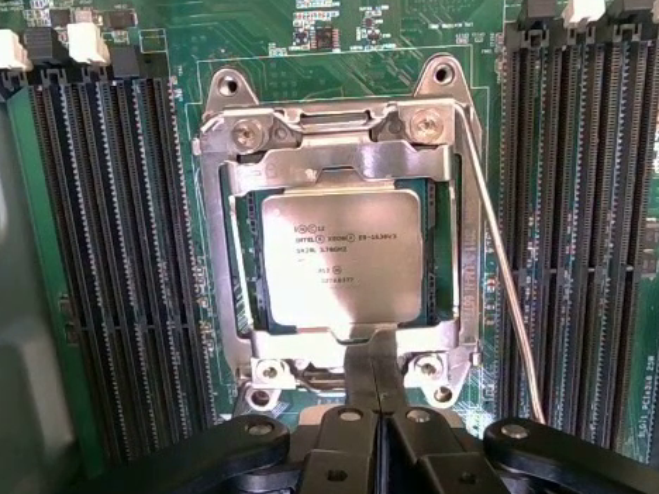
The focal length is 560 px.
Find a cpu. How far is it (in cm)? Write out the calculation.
Position in the image: (341, 251)
Endpoints: (266, 267), (424, 256)
Apparent span = sqrt((424 - 266)^2 + (267 - 256)^2) = 158 px
True span ≈ 4.4 cm
Depth = focal length * true span / apparent span = 560 * 4.4 / 158 = 15.6 cm
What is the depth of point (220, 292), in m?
0.16
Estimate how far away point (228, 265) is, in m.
0.16
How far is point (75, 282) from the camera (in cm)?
16.3
